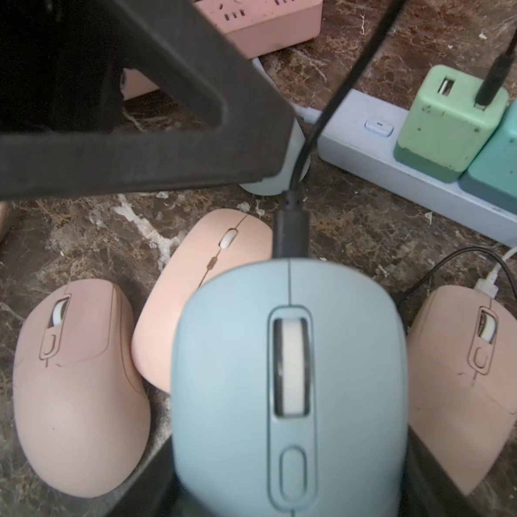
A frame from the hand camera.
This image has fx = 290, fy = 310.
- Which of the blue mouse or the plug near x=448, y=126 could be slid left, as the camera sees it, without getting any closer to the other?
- the blue mouse
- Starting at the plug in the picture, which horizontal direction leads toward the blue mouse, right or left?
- left
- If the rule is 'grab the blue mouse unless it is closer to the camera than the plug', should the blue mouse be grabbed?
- no
